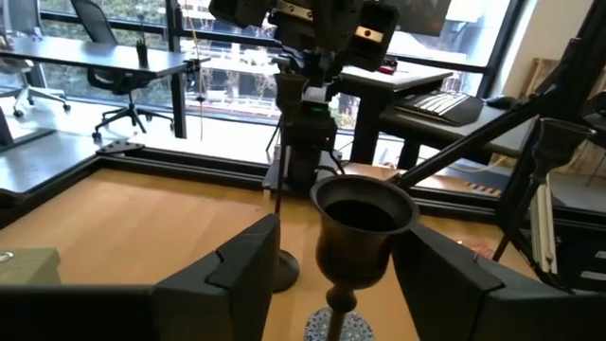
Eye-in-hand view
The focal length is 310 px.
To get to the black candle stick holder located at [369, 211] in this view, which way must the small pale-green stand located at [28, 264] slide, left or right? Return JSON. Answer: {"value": "right"}
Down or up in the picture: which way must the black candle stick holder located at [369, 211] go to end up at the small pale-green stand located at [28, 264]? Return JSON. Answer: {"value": "down"}
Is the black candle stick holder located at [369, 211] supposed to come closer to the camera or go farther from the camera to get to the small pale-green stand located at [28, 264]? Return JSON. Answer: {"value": "farther"}
